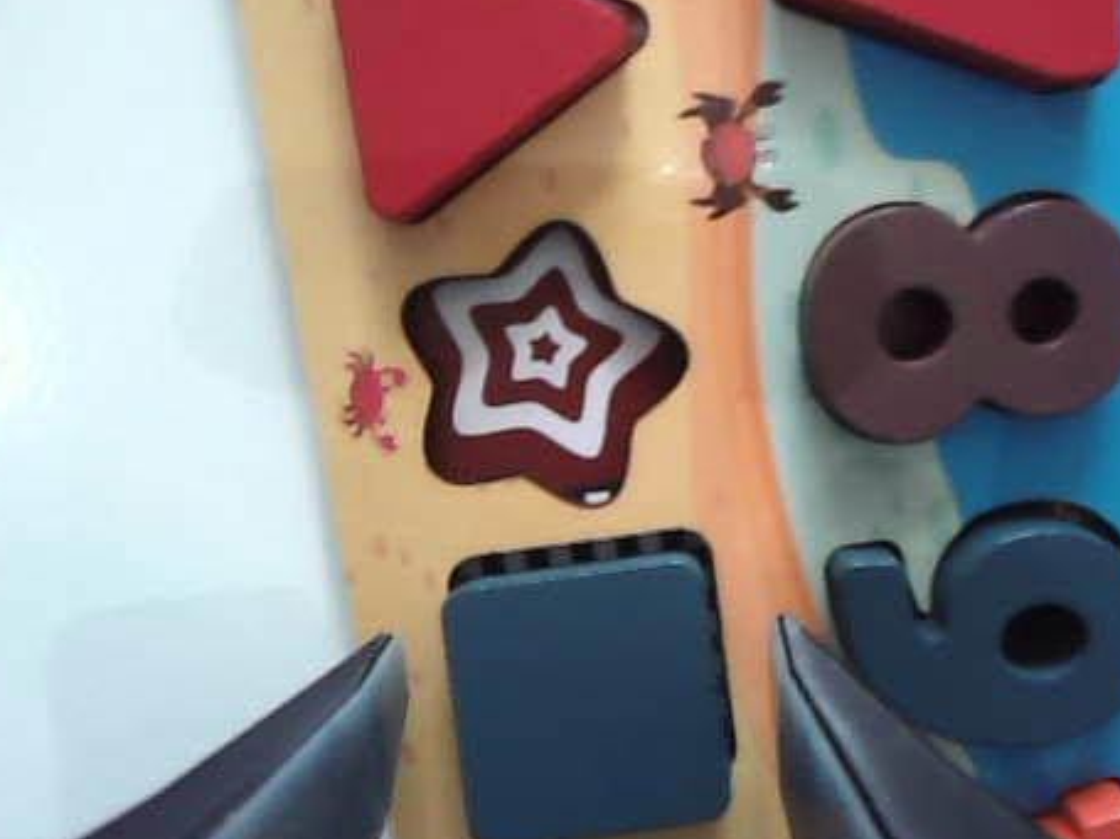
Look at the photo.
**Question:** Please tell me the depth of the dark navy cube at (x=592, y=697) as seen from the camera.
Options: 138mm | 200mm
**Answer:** 138mm

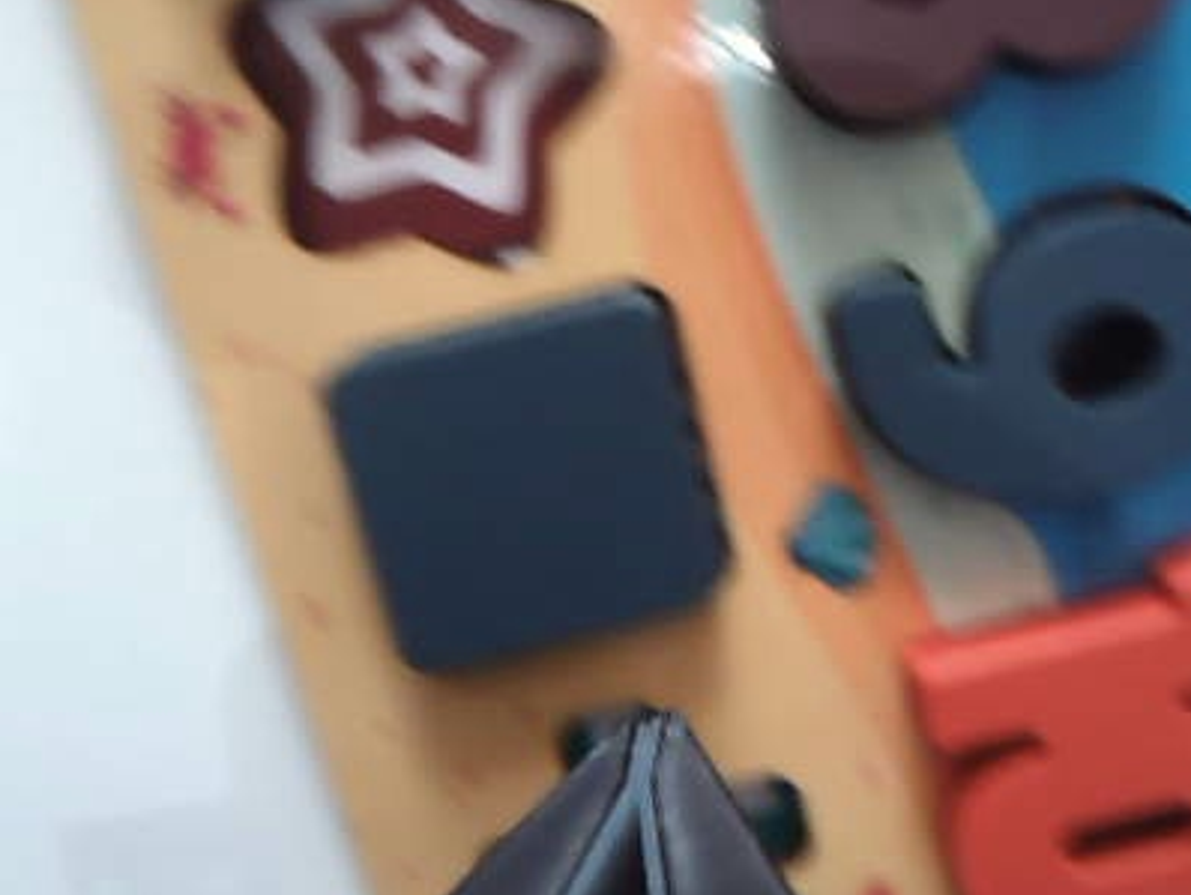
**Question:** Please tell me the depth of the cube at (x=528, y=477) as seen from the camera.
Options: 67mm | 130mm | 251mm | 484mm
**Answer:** 130mm

